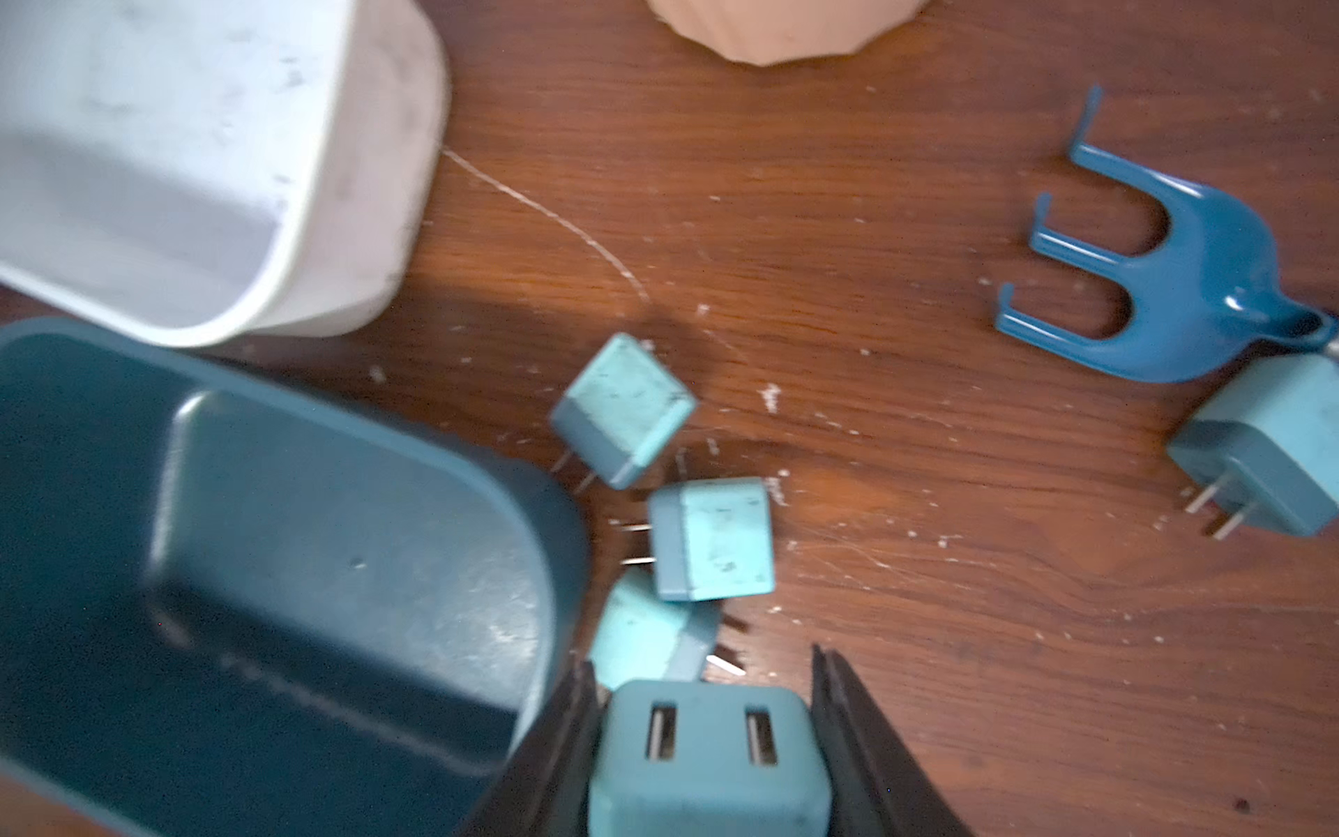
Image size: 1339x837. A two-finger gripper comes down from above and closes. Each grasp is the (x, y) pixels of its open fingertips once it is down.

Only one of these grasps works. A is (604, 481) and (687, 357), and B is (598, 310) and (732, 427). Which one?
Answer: B

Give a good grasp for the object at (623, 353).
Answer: [[591, 355], [698, 431]]

